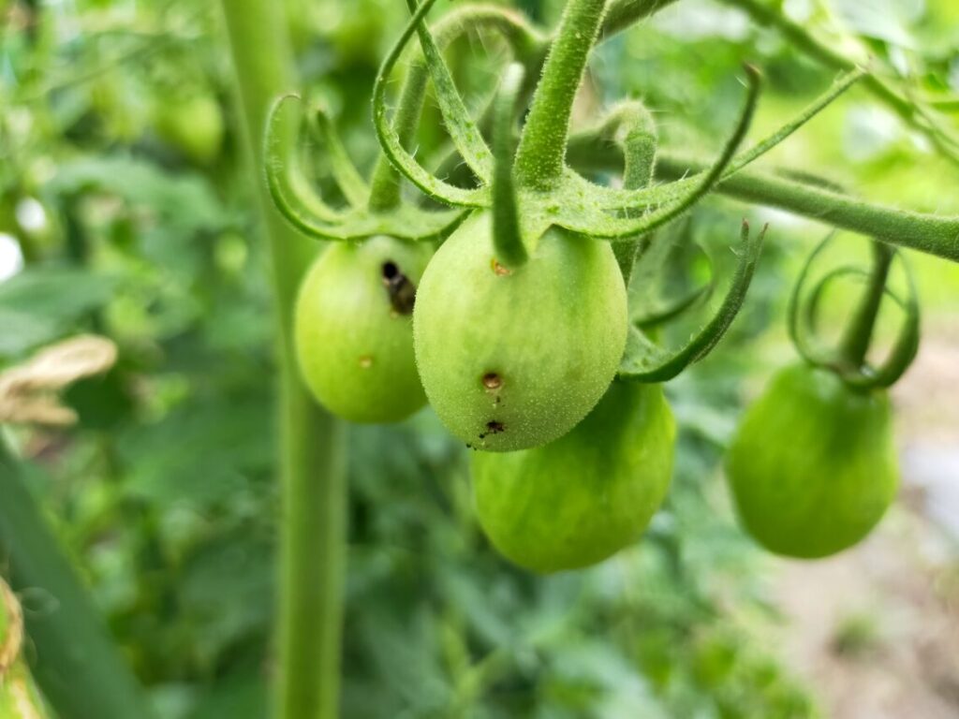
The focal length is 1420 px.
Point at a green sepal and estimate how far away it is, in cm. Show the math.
Position in the image: (505, 173)
Opposite edges: (507, 266), (510, 65)
Apparent span = sqrt((510 - 507)^2 + (266 - 65)^2) = 201 px
Physical span ≈ 2.2 cm
Depth = focal length * physical span / apparent span = 1420 * 2.2 / 201 = 15.5 cm
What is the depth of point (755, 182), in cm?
20.1
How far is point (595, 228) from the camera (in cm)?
17.2
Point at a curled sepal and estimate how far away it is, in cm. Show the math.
Position in the image: (735, 163)
Opposite edges: (597, 206), (863, 74)
Apparent span = sqrt((863 - 597)^2 + (206 - 74)^2) = 297 px
Physical span ≈ 3.5 cm
Depth = focal length * physical span / apparent span = 1420 * 3.5 / 297 = 16.7 cm
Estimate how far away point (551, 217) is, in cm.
17.3
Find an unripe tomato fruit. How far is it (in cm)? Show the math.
Position in the image: (517, 335)
Opposite edges: (451, 432), (584, 238)
Apparent span = sqrt((584 - 451)^2 + (432 - 238)^2) = 235 px
Physical span ≈ 2.9 cm
Depth = focal length * physical span / apparent span = 1420 * 2.9 / 235 = 17.5 cm
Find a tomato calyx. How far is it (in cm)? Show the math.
Position in the image: (858, 321)
Opposite edges: (828, 237), (881, 387)
Apparent span = sqrt((881 - 828)^2 + (387 - 237)^2) = 159 px
Physical span ≈ 2.9 cm
Depth = focal length * physical span / apparent span = 1420 * 2.9 / 159 = 25.9 cm
